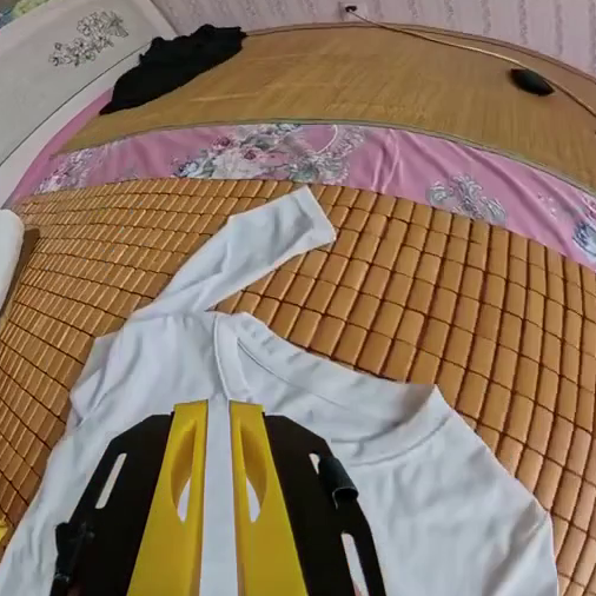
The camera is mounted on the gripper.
What's the distance to pixel x=121, y=275 from the camera position?
=> approx. 44.9cm
Is pixel x=483, y=487 or pixel x=35, y=131 the nearer one?
=> pixel x=483, y=487
how far pixel x=187, y=259 from pixel x=377, y=324
=> approx. 25.9cm
If I drew a straight line from pixel x=219, y=338 to pixel x=127, y=383, how long would it be?
=> approx. 11.7cm
Which is closer to where the photo was taken from, pixel x=187, y=259 or pixel x=219, y=338?
=> pixel x=219, y=338
In this picture, how far from the camera is pixel x=127, y=383?
=> approx. 32.2cm
Tell me the distance from the viewpoint to pixel x=377, y=324.
=> approx. 32.8cm
